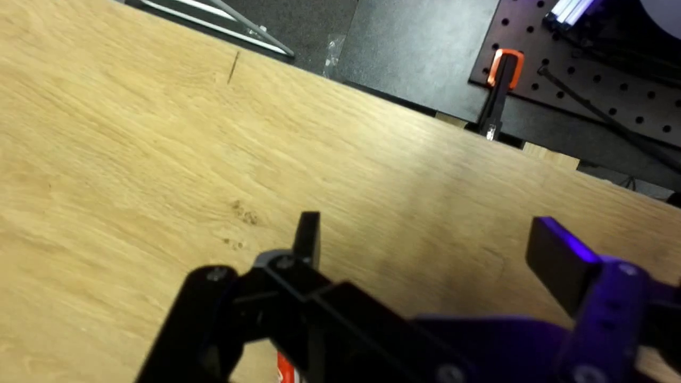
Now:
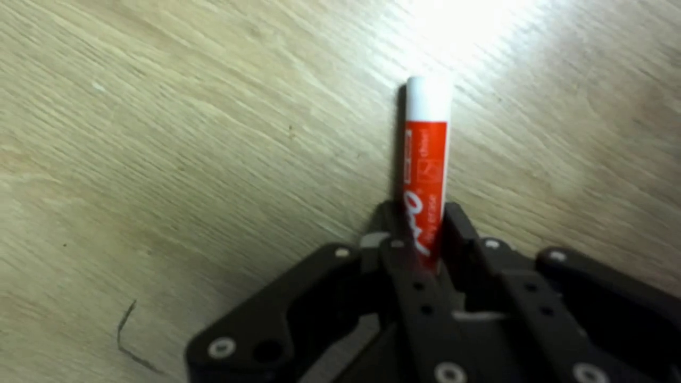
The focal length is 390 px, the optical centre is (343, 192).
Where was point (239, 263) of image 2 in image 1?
out of view
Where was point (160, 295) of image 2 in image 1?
out of view
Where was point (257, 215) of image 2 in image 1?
out of view
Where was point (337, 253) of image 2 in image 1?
on the gripper
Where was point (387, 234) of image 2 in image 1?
on the gripper
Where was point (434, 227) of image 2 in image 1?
moved
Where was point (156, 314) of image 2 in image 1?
out of view
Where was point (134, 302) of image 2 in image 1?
out of view
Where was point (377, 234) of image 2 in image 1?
on the gripper
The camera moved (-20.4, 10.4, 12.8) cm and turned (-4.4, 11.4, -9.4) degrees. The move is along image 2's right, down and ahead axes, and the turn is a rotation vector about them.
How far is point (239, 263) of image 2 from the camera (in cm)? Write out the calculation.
In image 1: out of view, so can't triangulate
Depth by eye ≈ 19.1 cm
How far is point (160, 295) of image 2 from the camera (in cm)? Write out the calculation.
In image 1: out of view, so can't triangulate
Depth by eye ≈ 19.6 cm
